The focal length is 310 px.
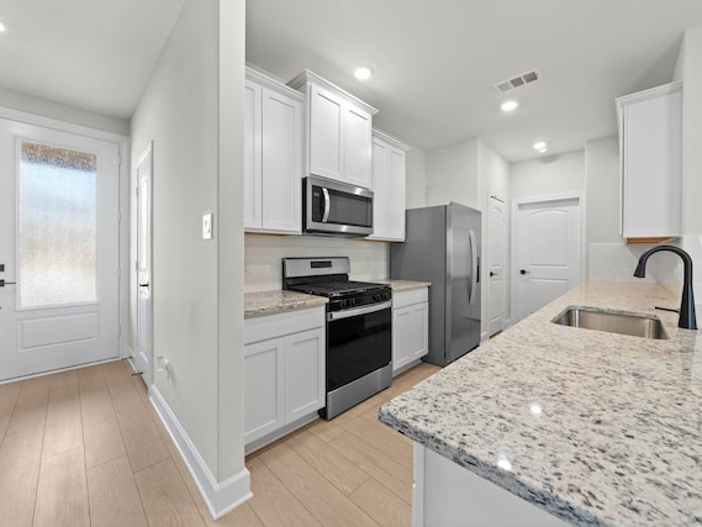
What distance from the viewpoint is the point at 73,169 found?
9.95 feet

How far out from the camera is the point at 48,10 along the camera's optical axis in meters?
1.86

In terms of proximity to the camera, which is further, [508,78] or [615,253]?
[615,253]

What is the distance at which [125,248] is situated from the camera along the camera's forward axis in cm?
331

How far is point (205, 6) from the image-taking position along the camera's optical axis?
151cm

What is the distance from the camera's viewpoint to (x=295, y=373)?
6.27 feet

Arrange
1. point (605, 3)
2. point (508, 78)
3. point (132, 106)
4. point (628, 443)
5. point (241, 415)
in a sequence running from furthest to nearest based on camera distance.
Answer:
point (132, 106) > point (508, 78) > point (605, 3) > point (241, 415) > point (628, 443)

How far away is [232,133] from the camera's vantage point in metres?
1.41

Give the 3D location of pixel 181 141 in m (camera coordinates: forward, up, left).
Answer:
(1.79, 0.70, 0.97)

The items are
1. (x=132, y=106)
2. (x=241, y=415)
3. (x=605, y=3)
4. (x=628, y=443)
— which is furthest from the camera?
(x=132, y=106)

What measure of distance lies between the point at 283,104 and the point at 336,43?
54 cm

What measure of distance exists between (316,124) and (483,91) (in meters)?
1.57

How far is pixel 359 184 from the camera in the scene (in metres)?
2.71

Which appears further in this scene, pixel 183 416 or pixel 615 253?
pixel 615 253

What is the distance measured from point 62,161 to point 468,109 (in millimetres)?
3935

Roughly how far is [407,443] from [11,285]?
351 cm

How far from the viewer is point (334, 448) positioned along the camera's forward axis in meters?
1.84

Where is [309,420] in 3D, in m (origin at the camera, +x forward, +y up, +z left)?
(2.09, -1.06, 0.28)

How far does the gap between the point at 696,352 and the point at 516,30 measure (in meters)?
2.11

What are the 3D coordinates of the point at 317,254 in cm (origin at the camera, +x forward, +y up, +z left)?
(283, 8, 30)

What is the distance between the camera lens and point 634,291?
7.43 ft

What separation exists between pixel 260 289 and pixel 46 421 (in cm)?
163

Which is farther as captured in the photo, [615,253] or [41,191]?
[615,253]
